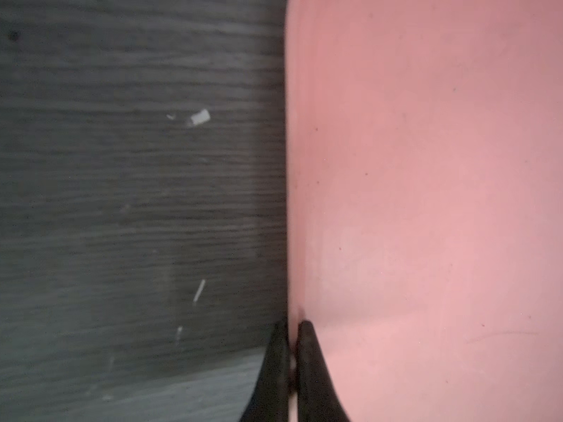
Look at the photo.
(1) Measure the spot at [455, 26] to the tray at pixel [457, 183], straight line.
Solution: 0.051 m
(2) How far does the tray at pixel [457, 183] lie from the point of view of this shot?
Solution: 0.089 m
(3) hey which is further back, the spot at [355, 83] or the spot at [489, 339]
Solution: the spot at [489, 339]
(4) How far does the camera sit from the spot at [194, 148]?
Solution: 0.074 m
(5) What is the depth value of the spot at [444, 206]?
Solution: 0.092 m
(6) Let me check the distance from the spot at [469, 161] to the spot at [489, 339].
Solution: 0.091 m
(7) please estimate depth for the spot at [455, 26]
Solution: 0.072 m
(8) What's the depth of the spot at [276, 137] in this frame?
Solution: 0.077 m
